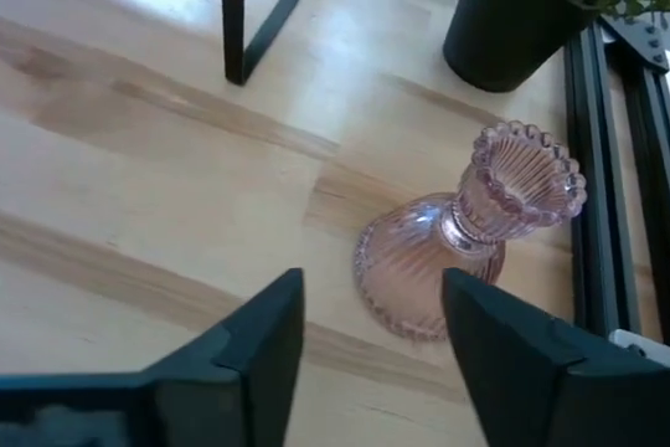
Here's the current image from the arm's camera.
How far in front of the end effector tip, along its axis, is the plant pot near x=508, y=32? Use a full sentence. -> The axial distance from the jaws to the plant pot near x=508, y=32 is 178 millimeters.
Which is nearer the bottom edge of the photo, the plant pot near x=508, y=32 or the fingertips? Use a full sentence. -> The fingertips are nearer the bottom of the photo than the plant pot near x=508, y=32.
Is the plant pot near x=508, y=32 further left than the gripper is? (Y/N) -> N.
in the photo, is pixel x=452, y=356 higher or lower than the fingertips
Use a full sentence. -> Pixel x=452, y=356 is lower in the photo.
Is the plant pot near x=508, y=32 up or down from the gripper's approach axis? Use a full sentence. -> For pointing at the plant pot near x=508, y=32, the required vertical shift in the tool frame is up.
